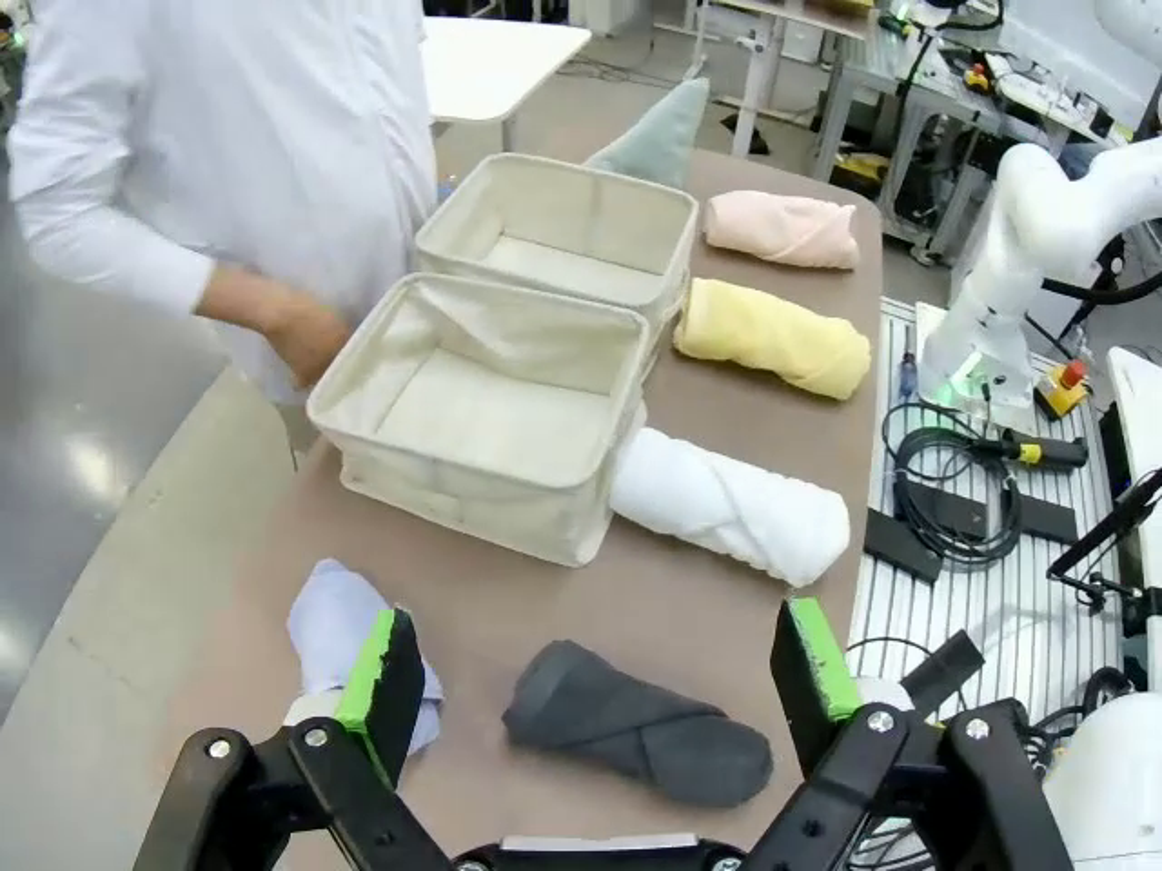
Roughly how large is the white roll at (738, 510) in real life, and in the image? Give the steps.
Physical size ≈ 22.2 cm
Edges: (619, 464), (843, 550)
Size in the image = √((843 − 619)² + (550 − 464)²) = 240 px
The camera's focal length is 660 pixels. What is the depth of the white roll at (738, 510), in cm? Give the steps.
Depth = focal length × physical size ÷ size in the image = 660 × 22.2 ÷ 240 = 61.0 cm
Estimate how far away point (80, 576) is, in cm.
145.4
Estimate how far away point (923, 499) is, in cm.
82.9
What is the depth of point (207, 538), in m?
1.559
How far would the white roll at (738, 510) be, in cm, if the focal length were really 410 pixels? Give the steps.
Depth = focal length × physical size ÷ size in the image = 410 × 22.2 ÷ 240 = 37.9 cm
